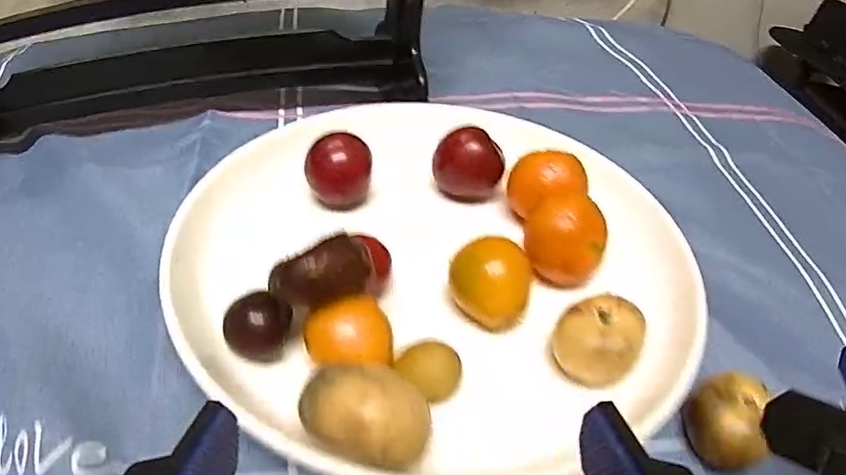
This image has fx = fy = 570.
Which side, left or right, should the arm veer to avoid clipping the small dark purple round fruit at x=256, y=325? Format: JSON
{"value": "right"}
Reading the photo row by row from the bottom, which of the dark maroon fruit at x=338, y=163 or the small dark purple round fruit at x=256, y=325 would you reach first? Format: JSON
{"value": "the small dark purple round fruit"}
